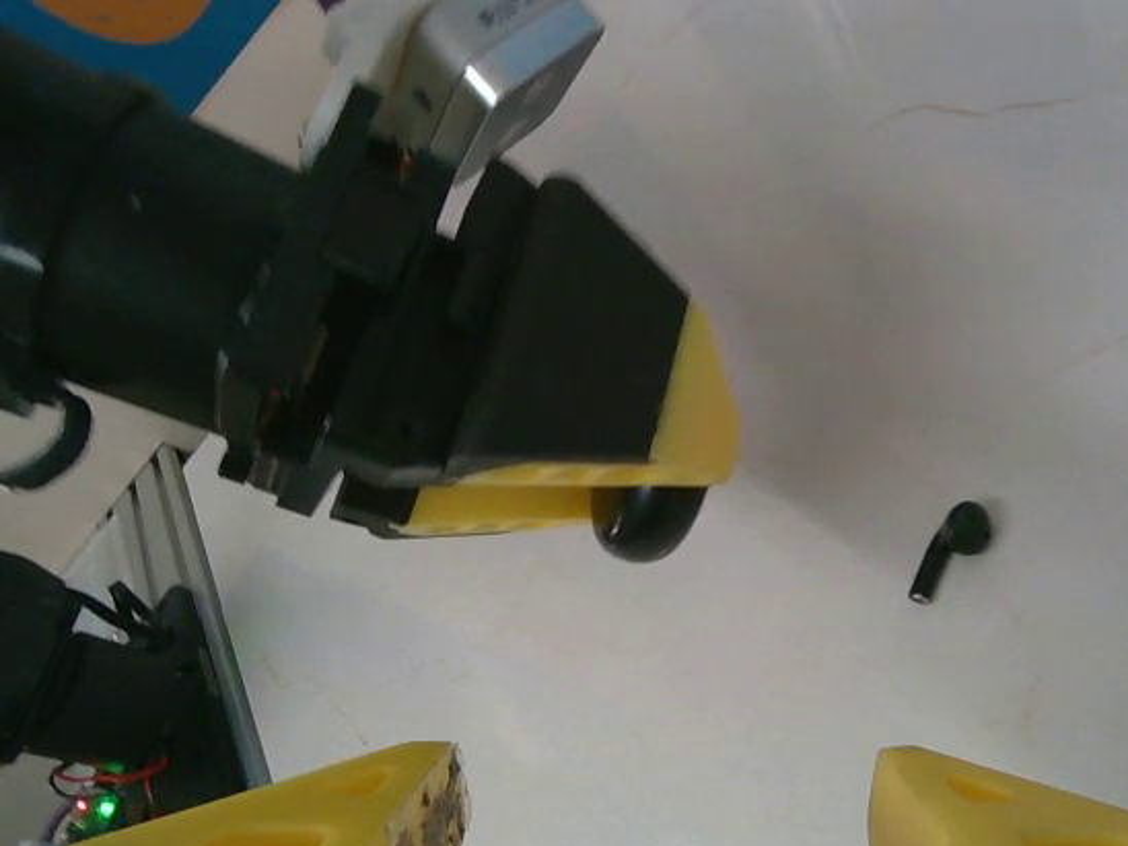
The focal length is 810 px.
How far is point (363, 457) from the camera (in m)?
0.130
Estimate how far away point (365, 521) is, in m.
0.192
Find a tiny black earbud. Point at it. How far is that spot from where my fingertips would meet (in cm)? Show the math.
Where the fingertips would meet: at (666, 784), depth ≈ 9.4 cm
Tiny black earbud: at (968, 530), depth ≈ 22.5 cm
Ahead = object depth − fingertip depth = 22.5 − 9.4 = 13.1 cm
Right of the fingertips ≈ 8.7 cm
Down from the fingertips ≈ -2.3 cm
Straight-line distance = √(ahead² + right² + down²) = √(13.1² + 8.7² + (-2.3)²) = 15.9 cm
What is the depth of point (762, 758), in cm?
24.0
